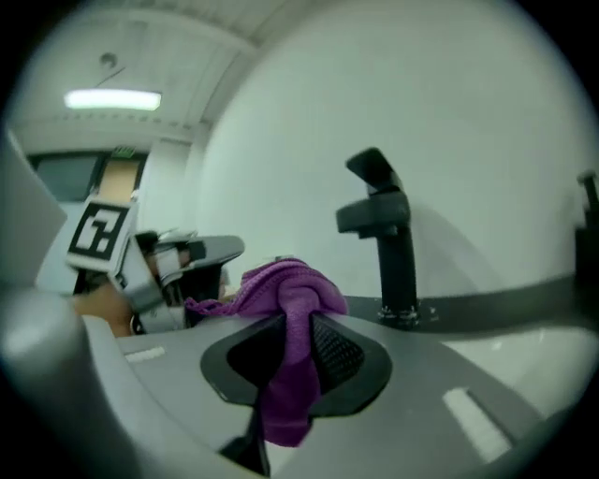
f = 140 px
<question>Could you figure out which of pixel (418, 241) and the cloth near (291, 308) is farther away?</question>
<answer>Pixel (418, 241).</answer>
<question>Could you figure out which of pixel (394, 255) and pixel (309, 190) is farther away?</question>
<answer>Pixel (309, 190).</answer>
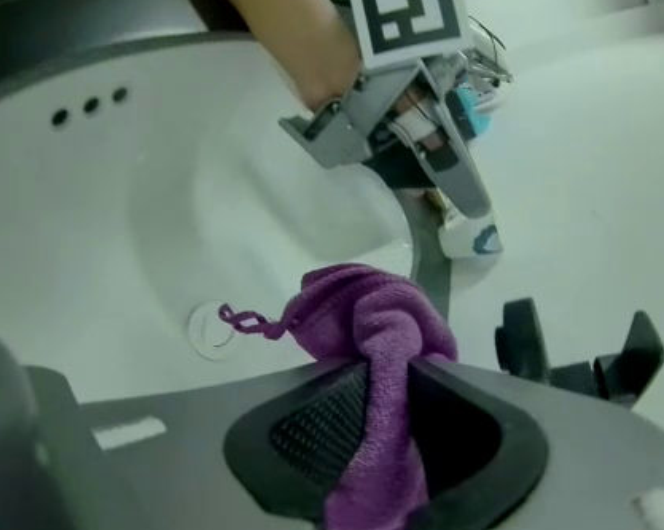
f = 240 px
<question>Could you figure out which of pixel (446, 201) and the cloth near (370, 420) is farther away?</question>
<answer>Pixel (446, 201).</answer>
<question>Could you figure out which of pixel (269, 249) and pixel (513, 37) is farther away?</question>
<answer>Pixel (513, 37).</answer>
